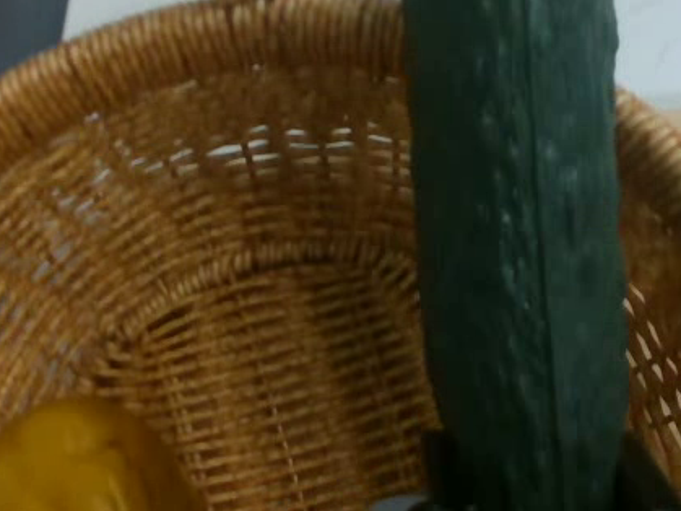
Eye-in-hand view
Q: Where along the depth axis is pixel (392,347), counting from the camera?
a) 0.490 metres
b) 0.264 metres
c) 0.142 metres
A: b
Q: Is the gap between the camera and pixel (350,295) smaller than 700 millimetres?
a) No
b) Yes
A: b
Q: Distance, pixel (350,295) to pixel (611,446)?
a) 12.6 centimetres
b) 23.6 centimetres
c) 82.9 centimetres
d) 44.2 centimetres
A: a
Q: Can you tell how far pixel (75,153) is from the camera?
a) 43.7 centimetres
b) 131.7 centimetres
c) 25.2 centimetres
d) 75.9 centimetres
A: c
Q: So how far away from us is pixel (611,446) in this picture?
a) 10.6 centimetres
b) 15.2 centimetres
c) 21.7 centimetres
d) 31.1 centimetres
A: b
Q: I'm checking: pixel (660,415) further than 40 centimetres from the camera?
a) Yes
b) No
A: b
